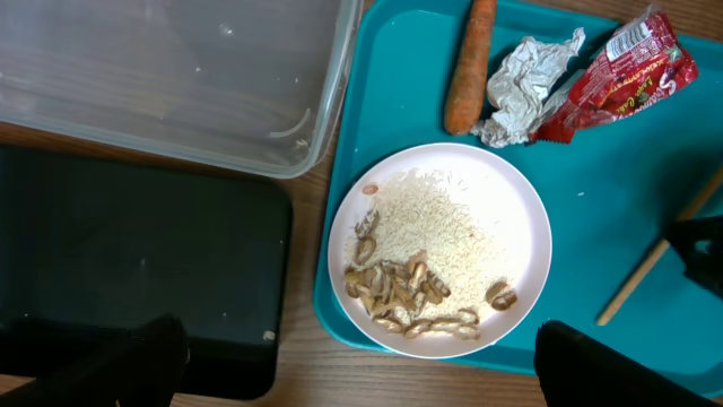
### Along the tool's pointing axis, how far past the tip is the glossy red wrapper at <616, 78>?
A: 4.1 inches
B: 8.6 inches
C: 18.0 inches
B: 8.6 inches

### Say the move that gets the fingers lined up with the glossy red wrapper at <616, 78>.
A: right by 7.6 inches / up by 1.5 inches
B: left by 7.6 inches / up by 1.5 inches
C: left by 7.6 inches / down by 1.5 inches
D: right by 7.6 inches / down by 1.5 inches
A: right by 7.6 inches / up by 1.5 inches

